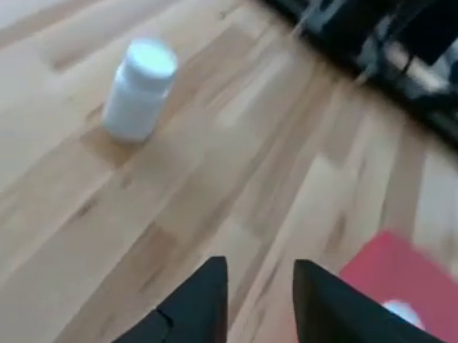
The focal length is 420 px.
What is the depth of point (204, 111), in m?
0.394
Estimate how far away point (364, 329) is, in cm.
6.9
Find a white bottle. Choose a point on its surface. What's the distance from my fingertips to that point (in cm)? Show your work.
Where the fingertips would meet: pixel (266, 281), depth ≈ 11.0 cm
White bottle: pixel (145, 74), depth ≈ 28.0 cm
Ahead = object depth - fingertip depth = 28.0 - 11.0 = 17.0 cm
Right of the fingertips ≈ -6.5 cm
Down from the fingertips ≈ -10.9 cm
Distance = sqrt(ahead^2 + right^2 + down^2) = sqrt(17.0^2 + (-6.5)^2 + (-10.9)^2) = 21.2 cm
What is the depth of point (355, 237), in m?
0.395
